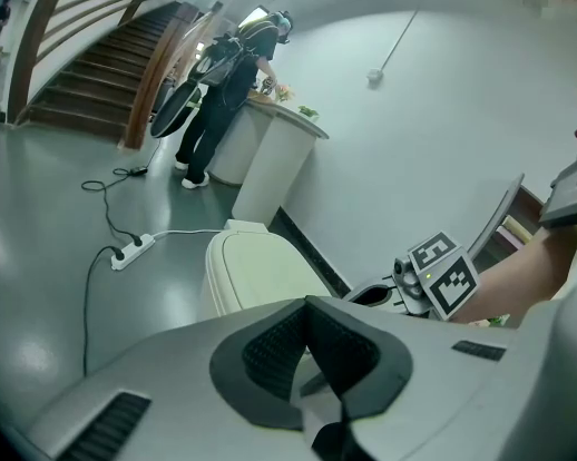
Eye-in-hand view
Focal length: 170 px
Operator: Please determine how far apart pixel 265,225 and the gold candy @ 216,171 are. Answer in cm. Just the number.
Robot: Not in frame
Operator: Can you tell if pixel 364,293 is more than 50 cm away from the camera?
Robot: No
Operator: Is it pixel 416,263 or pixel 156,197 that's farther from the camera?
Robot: pixel 156,197
